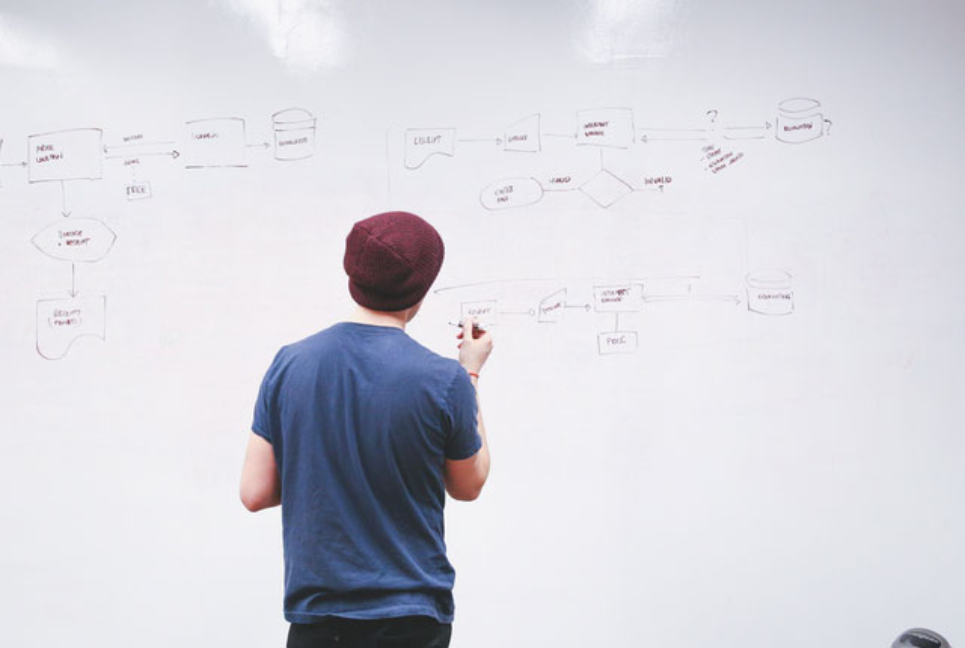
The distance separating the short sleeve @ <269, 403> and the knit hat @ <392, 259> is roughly 0.4 meters.
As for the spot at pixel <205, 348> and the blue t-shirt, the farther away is the spot at pixel <205, 348>.
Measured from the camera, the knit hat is 2.4 meters away.
